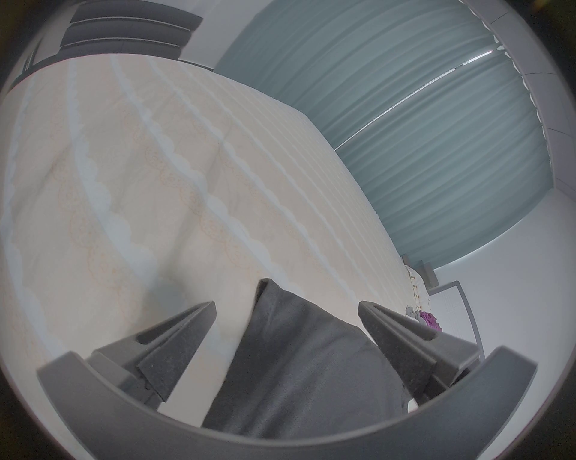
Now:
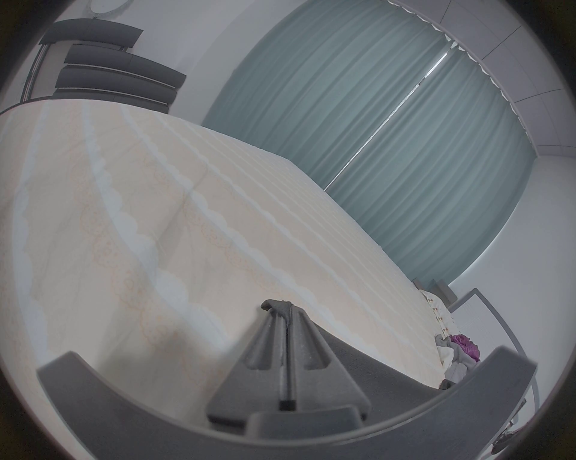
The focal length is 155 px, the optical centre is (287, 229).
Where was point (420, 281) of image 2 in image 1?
[408, 258]
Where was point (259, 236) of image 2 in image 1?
[272, 181]
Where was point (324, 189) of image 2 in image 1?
[335, 148]
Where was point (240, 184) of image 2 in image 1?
[259, 136]
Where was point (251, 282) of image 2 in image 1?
[265, 210]
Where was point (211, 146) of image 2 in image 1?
[233, 98]
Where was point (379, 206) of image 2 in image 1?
[386, 177]
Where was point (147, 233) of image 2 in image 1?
[198, 170]
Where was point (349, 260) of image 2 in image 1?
[342, 216]
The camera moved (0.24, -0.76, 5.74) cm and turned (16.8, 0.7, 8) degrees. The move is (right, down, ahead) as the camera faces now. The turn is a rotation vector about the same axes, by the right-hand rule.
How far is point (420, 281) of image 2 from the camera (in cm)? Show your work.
Same point in image 1: (408, 258)
Lens distortion: too large to triangulate
Estimated depth ≈ 128.5 cm
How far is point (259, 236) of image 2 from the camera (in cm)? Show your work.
Same point in image 1: (272, 181)
Lens distortion: small
With the camera's turn undone = (272, 181) rotated by (-16.8, -0.7, -8) degrees = (268, 230)
Shift in x = 268 - 259 = 9 px, too small to triangulate
Estimated depth ≈ 17.1 cm
